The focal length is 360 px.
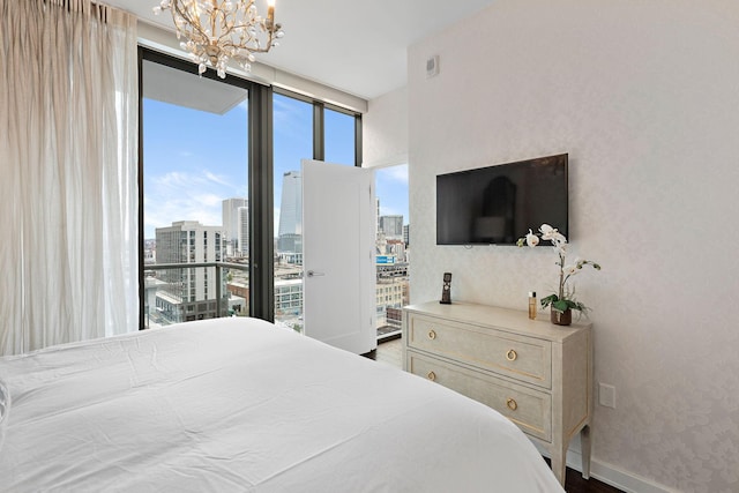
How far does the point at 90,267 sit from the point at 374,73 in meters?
2.82

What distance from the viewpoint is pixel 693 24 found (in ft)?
5.41

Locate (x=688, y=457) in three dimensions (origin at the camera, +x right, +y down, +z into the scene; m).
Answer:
(1.48, 0.98, 1.65)

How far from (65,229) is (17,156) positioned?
1.55ft

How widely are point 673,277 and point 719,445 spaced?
748 millimetres

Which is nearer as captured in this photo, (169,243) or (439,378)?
(439,378)

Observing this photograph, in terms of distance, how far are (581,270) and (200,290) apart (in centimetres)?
315

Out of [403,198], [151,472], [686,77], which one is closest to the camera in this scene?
[151,472]

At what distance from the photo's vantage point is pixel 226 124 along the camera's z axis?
3.31 meters

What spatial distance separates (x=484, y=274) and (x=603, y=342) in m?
0.79

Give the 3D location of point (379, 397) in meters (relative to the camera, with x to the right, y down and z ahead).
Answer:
(0.03, 0.47, 1.10)

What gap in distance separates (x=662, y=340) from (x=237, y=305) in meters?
3.24

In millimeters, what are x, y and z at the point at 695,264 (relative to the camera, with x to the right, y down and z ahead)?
(1504, 85, 1637)

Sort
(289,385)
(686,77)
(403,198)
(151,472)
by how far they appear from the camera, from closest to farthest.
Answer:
(151,472)
(289,385)
(686,77)
(403,198)

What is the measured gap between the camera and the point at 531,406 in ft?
5.85

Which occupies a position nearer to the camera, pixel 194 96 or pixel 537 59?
pixel 537 59

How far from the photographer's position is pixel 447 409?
104 centimetres

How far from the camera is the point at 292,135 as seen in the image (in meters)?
3.62

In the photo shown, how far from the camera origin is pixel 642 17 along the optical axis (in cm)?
179

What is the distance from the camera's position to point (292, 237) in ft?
11.9

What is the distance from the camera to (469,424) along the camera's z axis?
0.98 m

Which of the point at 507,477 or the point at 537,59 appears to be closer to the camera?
the point at 507,477

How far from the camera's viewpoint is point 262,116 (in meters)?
3.34
